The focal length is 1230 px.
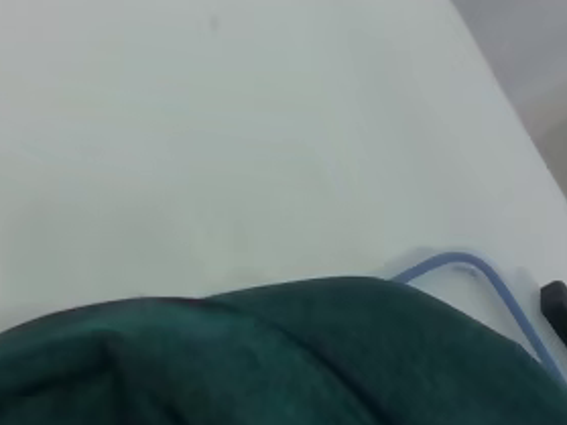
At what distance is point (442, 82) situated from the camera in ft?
2.60

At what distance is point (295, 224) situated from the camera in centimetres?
57.4

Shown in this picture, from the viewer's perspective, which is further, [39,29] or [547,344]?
[547,344]

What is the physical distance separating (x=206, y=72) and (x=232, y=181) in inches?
2.38

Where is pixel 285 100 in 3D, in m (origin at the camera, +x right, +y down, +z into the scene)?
(0.001, -0.056, 0.625)

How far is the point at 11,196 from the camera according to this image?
432mm

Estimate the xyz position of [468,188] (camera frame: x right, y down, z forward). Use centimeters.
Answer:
(10.8, -1.4, 74.1)

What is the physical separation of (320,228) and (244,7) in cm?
12.9

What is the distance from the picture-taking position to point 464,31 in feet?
2.84

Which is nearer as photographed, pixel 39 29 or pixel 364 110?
pixel 39 29

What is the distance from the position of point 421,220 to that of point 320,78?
0.306 feet

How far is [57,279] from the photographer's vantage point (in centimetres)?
42.8

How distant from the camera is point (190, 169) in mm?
528

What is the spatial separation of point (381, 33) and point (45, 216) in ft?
1.19

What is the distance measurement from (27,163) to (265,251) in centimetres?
13.2

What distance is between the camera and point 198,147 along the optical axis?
0.54 m

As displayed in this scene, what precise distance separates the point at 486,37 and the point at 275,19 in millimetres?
444

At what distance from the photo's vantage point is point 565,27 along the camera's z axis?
3.843ft

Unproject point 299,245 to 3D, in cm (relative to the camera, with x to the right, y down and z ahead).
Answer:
(0.7, 1.5, 56.6)

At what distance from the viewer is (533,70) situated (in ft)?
4.17
